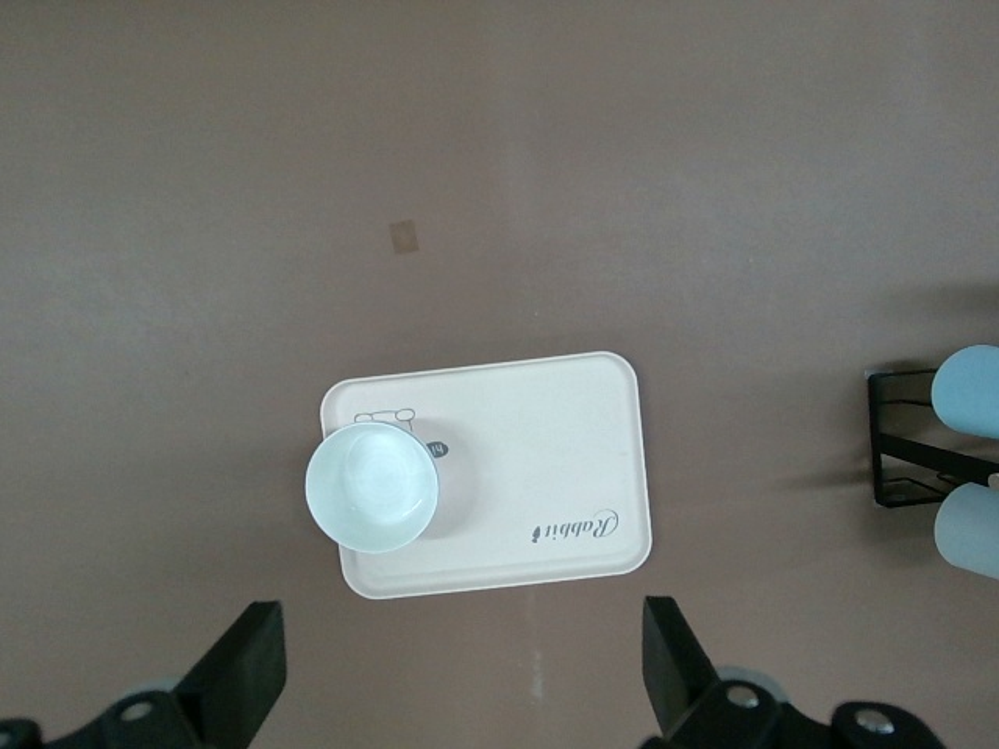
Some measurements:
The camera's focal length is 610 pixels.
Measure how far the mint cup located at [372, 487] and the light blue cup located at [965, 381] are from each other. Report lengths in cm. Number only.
51.4
